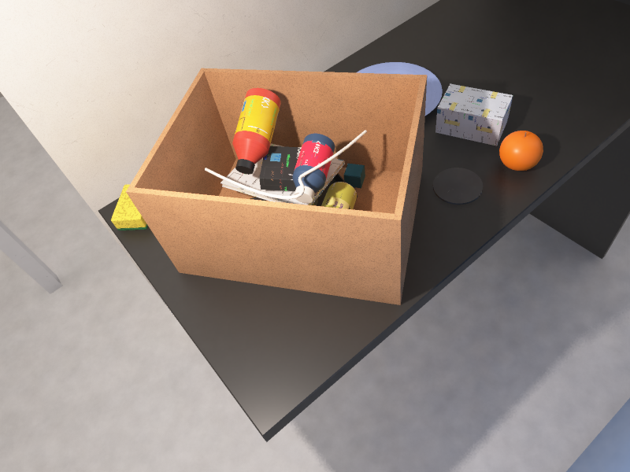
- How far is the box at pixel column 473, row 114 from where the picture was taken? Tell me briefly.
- Somewhere near 94.1 cm.
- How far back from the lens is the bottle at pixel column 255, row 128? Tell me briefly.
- Somewhere near 80.5 cm.
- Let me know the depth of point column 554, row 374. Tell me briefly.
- About 153.6 cm.
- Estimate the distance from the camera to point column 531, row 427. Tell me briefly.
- Estimated at 145.3 cm.
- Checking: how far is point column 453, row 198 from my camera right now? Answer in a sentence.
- Its depth is about 90.3 cm.
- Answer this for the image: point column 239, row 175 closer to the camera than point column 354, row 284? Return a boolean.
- False
